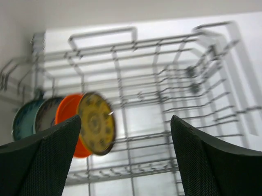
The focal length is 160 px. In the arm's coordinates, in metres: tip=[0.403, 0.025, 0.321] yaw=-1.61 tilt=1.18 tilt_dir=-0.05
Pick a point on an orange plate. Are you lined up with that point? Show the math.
Orange plate: at (66, 111)
Going straight down, the gripper lands at: (127, 138)
Gap right in the picture ≈ -0.134 m
Gap up in the picture ≈ 0.048 m
Picture right, in the arm's axes = (cos(yaw), sin(yaw)) = (cos(-1.61), sin(-1.61)) = (-0.039, -0.999)
Picture up, in the arm's axes = (-sin(yaw), cos(yaw)) = (0.999, -0.039)
Move = gap right × picture right + gap up × picture up = -0.134 × (-0.039, -0.999) + 0.048 × (0.999, -0.039) = (0.053, 0.132) m
New position = tip + move = (0.403, 0.025) + (0.053, 0.132) = (0.456, 0.157) m
Length of the move = √(0.053² + 0.132²) = 0.142 m
Lined up (within 0.02 m)? 0.142 ≥ 0.02, so no
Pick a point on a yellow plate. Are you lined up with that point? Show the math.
Yellow plate: at (96, 122)
Going straight down, the gripper lands at: (127, 138)
Gap right in the picture ≈ -0.074 m
Gap up in the picture ≈ 0.031 m
Picture right, in the arm's axes = (cos(yaw), sin(yaw)) = (cos(-1.61), sin(-1.61)) = (-0.039, -0.999)
Picture up, in the arm's axes = (-sin(yaw), cos(yaw)) = (0.999, -0.039)
Move = gap right × picture right + gap up × picture up = -0.074 × (-0.039, -0.999) + 0.031 × (0.999, -0.039) = (0.034, 0.073) m
New position = tip + move = (0.403, 0.025) + (0.034, 0.073) = (0.437, 0.098) m
Length of the move = √(0.034² + 0.073²) = 0.081 m
Lined up (within 0.02 m)? 0.081 ≥ 0.02, so no
